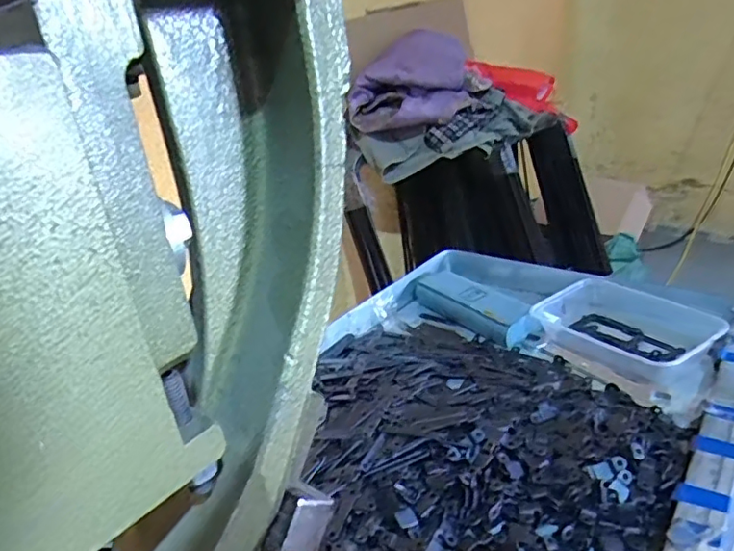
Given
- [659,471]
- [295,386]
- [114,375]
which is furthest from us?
[659,471]

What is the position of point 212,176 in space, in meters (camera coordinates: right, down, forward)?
(-0.051, -0.033, 0.194)

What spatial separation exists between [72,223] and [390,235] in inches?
70.38

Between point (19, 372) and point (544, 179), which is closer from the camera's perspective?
point (19, 372)

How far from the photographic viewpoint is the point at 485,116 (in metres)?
1.470

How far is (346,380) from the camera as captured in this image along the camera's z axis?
571mm

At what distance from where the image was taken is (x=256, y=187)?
207 millimetres

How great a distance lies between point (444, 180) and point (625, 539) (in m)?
1.346

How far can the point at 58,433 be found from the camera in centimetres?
14.2

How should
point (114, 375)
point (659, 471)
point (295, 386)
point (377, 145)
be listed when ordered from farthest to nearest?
point (377, 145), point (659, 471), point (295, 386), point (114, 375)

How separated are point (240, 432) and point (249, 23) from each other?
135 millimetres

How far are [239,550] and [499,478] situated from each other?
29.1cm

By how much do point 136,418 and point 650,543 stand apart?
0.369 m

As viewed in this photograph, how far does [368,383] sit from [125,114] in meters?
0.447

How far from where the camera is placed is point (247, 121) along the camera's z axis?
7.89 inches

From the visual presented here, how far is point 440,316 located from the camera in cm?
71.2

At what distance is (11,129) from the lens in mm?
122

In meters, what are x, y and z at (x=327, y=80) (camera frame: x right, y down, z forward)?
(-0.013, -0.062, 0.186)

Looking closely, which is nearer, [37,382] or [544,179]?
[37,382]

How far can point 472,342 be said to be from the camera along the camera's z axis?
2.122 ft

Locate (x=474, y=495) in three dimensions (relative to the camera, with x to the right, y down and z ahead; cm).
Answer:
(7.9, 16.1, 42.9)

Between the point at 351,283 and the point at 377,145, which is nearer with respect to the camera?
the point at 377,145

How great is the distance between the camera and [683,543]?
36.5 cm
